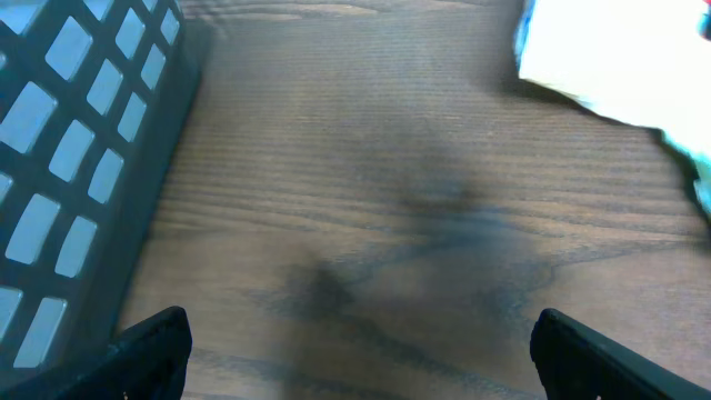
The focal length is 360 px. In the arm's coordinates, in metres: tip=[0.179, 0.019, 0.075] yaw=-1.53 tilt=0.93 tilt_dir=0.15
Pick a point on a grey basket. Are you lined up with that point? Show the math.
Grey basket: pixel (100, 71)
Going straight down, the gripper lands at: (378, 351)
Gap right in the picture ~ -0.120 m
Gap up in the picture ~ 0.111 m
Picture right, in the arm's axes = (cos(yaw), sin(yaw)) = (cos(-1.53), sin(-1.53)) = (0.041, -0.999)
Picture up, in the arm's axes = (-sin(yaw), cos(yaw)) = (0.999, 0.041)
Move = gap right * picture right + gap up * picture up = -0.120 * (0.041, -0.999) + 0.111 * (0.999, 0.041) = (0.106, 0.124) m
New position = tip + move = (0.179, 0.019) + (0.106, 0.124) = (0.285, 0.143) m
Length of the move = sqrt(0.106**2 + 0.124**2) = 0.163 m
Lined up (within 0.02 m)? 0.163 >= 0.02, so no
